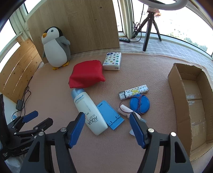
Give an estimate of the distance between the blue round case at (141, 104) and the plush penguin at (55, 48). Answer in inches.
Looks like 14.8 in.

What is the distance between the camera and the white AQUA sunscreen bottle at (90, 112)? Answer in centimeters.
It's about 18.6 cm away.

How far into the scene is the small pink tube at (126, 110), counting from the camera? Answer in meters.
0.179 m, roughly.

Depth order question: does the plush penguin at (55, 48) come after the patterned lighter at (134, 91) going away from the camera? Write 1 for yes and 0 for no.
1

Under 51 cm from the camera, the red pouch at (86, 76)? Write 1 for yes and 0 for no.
1

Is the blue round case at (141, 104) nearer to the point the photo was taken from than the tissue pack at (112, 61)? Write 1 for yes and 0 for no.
1

